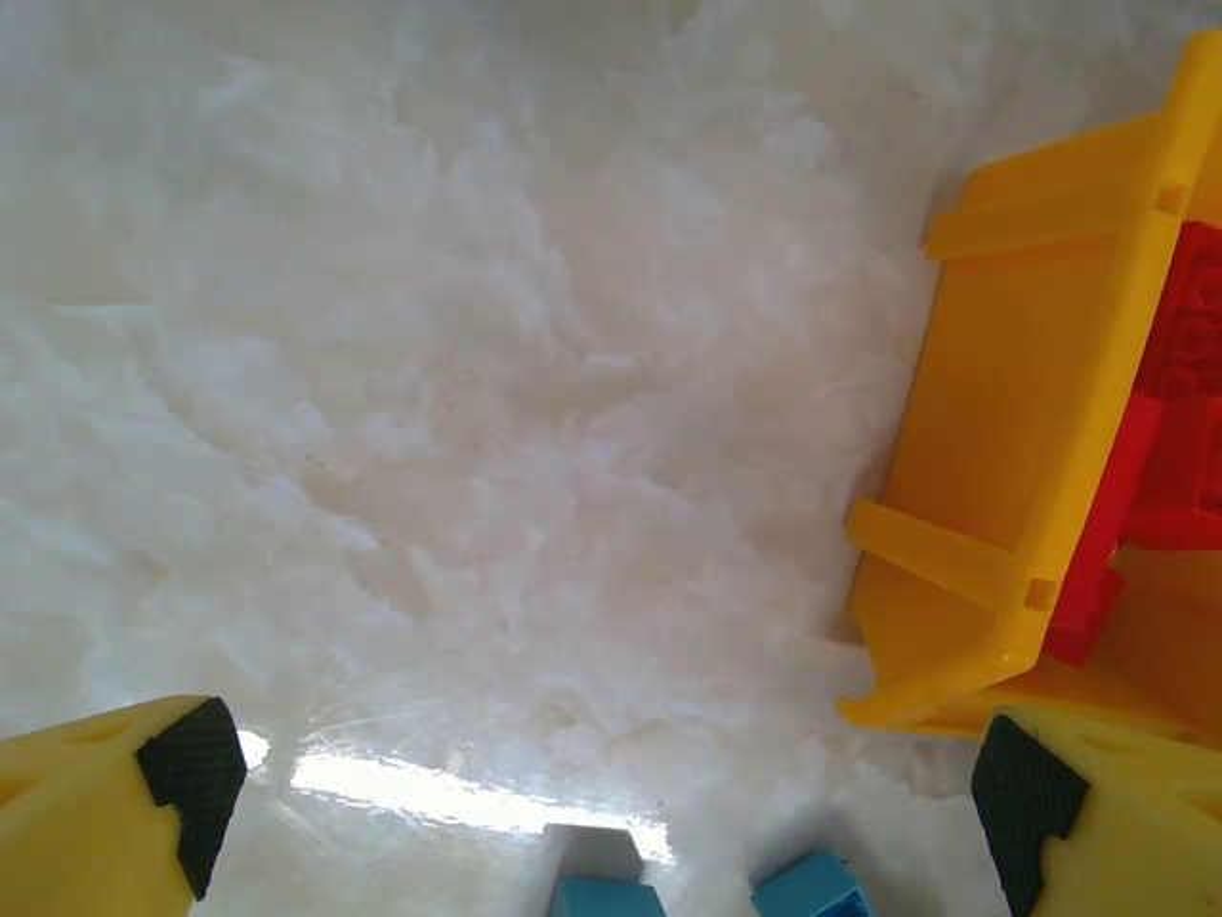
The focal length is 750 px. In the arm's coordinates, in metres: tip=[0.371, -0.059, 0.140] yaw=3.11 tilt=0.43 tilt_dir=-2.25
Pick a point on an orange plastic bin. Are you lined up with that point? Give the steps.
Orange plastic bin: pixel (993, 440)
Spot straight below the gripper: (487, 534)
Error right in the image: about 0.124 m
Error up in the image: about 0.029 m
Image right, in the arm's axes = (cos(yaw), sin(yaw)) = (cos(3.11), sin(3.11)) = (-1.000, 0.032)
Image up, in the arm's axes = (-sin(yaw), cos(yaw)) = (-0.032, -1.000)
Move = error right * image right + error up * image up = 0.124 * (-1.000, 0.032) + 0.029 * (-0.032, -1.000) = (-0.125, -0.025) m
Goal = tip + move = (0.371, -0.059) + (-0.125, -0.025) = (0.246, -0.084) m
Length of the move = sqrt((-0.125)^2 + (-0.025)^2) = 0.127 m
Lined up (within 0.02 m)? 0.127 >= 0.02, so no
